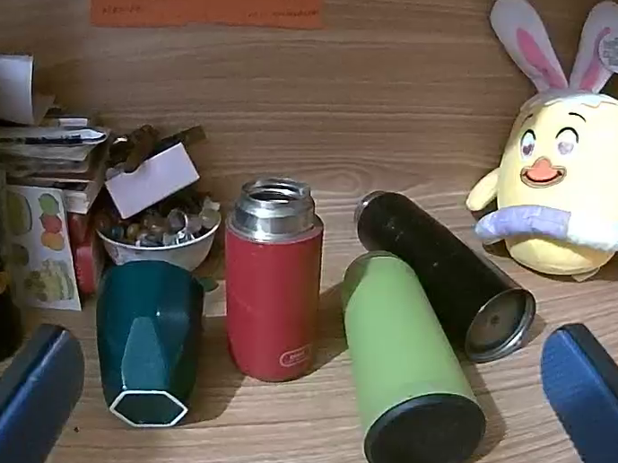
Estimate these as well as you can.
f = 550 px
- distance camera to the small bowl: 42.9 centimetres
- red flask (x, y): [274, 284]
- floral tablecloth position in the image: floral tablecloth not visible
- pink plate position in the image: pink plate not visible
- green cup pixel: [408, 374]
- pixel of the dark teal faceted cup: [145, 343]
